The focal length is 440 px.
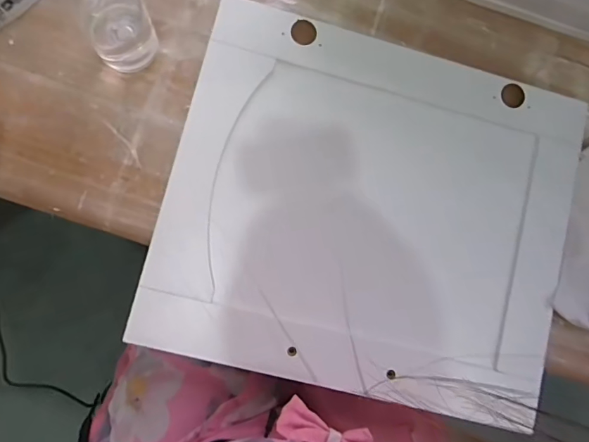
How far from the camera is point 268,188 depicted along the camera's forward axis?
414 millimetres

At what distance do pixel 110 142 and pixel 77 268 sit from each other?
2.621 ft

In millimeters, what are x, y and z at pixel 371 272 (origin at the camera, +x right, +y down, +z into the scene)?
(74, 49, 428)

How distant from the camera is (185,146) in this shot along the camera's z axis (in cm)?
39.7

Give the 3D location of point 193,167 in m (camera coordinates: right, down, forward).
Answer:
(-0.093, -0.050, 0.399)

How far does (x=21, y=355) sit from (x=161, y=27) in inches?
37.64

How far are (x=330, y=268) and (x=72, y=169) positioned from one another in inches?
10.16

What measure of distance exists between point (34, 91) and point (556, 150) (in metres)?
0.513

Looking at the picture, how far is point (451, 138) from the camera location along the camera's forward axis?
43.2 centimetres

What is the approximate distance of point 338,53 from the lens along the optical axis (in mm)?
419

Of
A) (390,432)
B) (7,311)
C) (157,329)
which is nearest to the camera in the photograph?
(157,329)

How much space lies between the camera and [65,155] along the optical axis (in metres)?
0.397

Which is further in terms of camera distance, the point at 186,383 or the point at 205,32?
the point at 186,383

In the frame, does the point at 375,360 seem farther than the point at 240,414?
No

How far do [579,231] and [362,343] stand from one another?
0.250 meters

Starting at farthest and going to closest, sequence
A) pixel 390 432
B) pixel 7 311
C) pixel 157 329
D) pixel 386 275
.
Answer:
pixel 7 311 → pixel 390 432 → pixel 386 275 → pixel 157 329

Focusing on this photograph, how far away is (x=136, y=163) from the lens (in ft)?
1.336

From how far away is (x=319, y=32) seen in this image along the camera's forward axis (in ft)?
1.377

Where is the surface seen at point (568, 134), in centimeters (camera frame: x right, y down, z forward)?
(27.8, -9.0, 44.3)

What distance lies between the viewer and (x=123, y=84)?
0.406m

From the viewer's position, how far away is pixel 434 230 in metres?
0.434

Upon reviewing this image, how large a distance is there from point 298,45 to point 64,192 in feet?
0.854

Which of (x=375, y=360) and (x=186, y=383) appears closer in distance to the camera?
(x=375, y=360)
